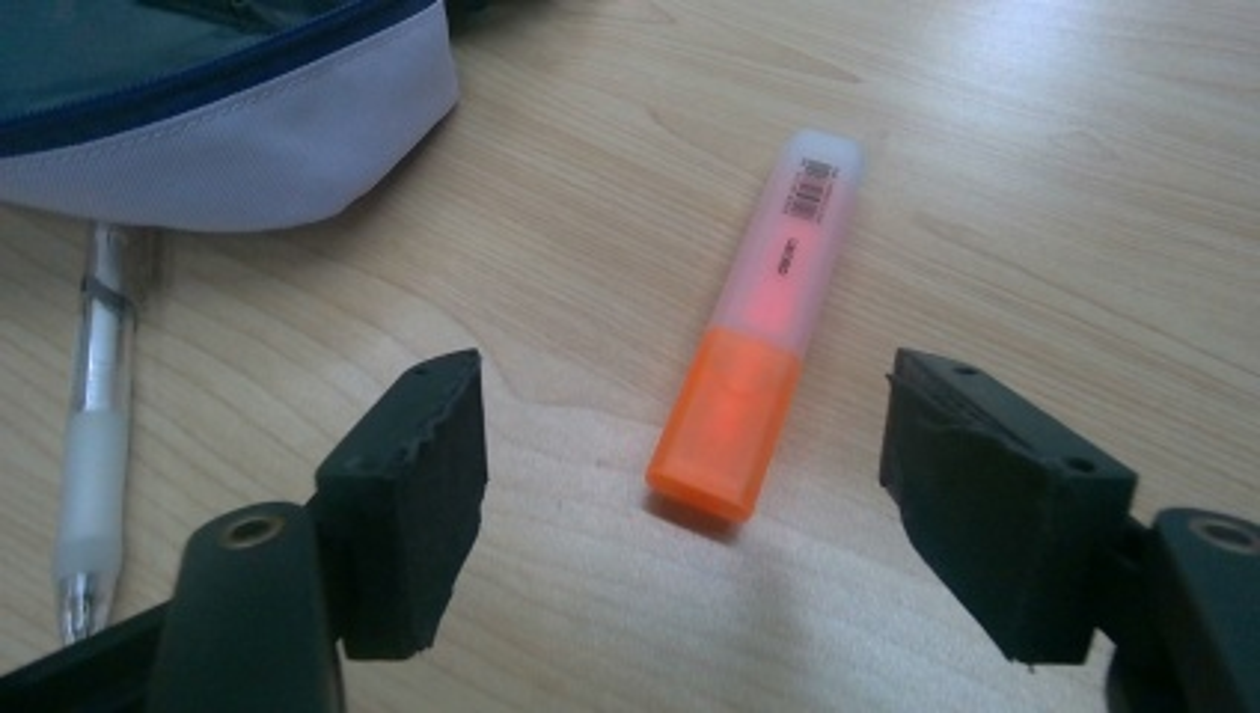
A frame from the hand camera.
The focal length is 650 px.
1. gripper aperture needed for the orange highlighter (inches)? Answer in JSON.
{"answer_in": 1}
2. Give the depth of the orange highlighter relative to the camera. (Unit: inches) Answer in JSON.
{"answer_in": 6}
